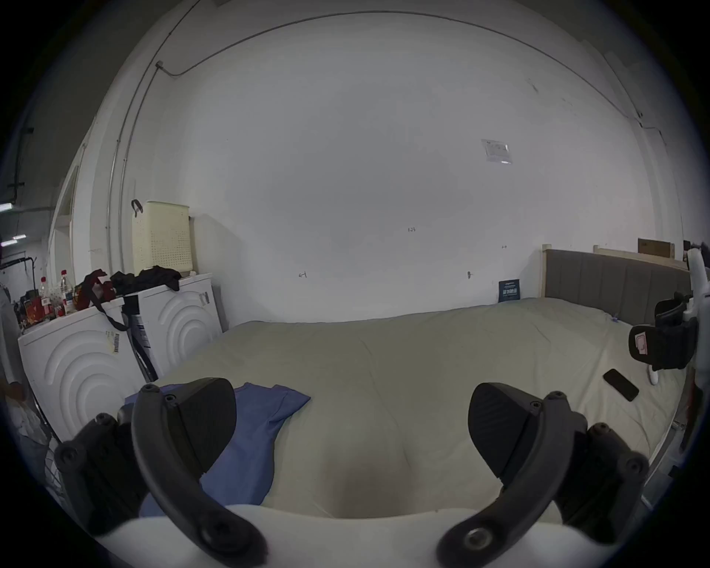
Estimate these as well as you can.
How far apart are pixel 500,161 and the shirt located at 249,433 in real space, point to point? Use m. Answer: 1.743 metres
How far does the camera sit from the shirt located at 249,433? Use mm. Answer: 357 millimetres
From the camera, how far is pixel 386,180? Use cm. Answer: 106.7 centimetres
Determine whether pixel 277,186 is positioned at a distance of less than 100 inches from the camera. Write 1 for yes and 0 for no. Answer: 1
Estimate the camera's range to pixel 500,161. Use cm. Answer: 98.3 centimetres
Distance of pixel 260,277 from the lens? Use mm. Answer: 1205 millimetres
